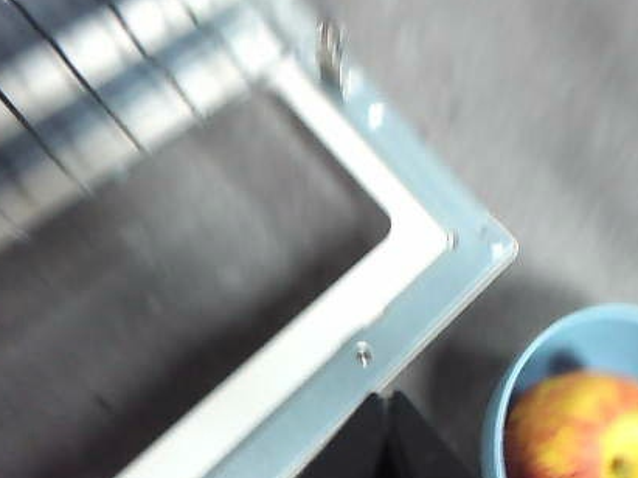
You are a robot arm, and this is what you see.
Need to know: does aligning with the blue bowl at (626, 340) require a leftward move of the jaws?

nope

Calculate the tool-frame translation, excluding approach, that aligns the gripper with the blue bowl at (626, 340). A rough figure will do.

right by 11 cm, down by 8 cm

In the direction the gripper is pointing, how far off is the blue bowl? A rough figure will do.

18 cm

